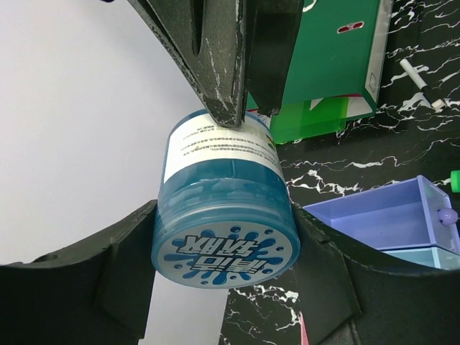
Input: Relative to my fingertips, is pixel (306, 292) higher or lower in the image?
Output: lower
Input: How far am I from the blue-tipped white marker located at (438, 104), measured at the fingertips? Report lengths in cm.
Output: 37.3 centimetres
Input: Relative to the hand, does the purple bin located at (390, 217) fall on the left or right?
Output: right
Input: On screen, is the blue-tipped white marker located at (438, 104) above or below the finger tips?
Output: above
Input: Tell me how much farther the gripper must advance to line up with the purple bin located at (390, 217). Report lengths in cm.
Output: 12.2 centimetres
